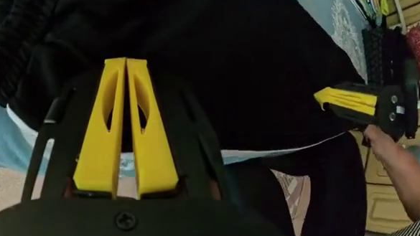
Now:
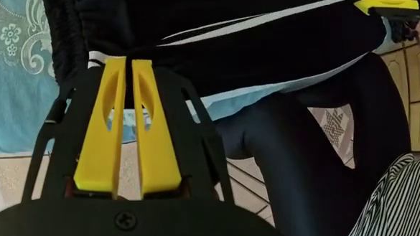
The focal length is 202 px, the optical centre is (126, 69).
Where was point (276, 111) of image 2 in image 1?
[244, 179]
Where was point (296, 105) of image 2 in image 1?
[269, 177]
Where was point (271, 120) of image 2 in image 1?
[236, 188]
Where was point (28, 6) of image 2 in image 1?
out of view
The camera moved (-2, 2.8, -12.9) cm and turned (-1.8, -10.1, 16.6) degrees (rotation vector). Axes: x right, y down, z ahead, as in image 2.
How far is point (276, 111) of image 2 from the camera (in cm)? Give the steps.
Match in image 1: (244, 179)
Lens distortion: too large to triangulate
Depth by eye ~ 43.6 cm
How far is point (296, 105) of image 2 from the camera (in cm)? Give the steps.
Match in image 1: (269, 177)
Lens distortion: too large to triangulate
Depth by eye ~ 41.2 cm
